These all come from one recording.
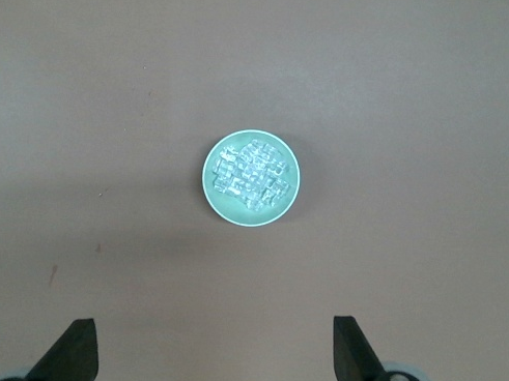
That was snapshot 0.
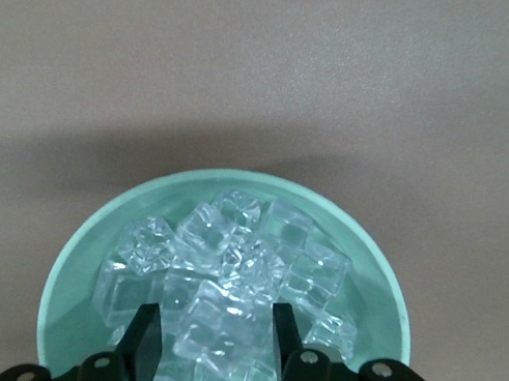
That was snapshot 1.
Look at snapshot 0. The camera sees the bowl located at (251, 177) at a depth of 22.8 inches.
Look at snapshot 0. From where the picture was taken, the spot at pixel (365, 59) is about 23.0 inches away.
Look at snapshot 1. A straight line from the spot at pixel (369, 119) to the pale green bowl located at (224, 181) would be 3.2 inches long.
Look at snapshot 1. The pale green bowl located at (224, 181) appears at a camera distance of 5.5 inches.
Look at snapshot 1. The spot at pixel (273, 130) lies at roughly 7.2 inches from the camera.
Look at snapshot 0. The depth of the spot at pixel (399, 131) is 23.7 inches.
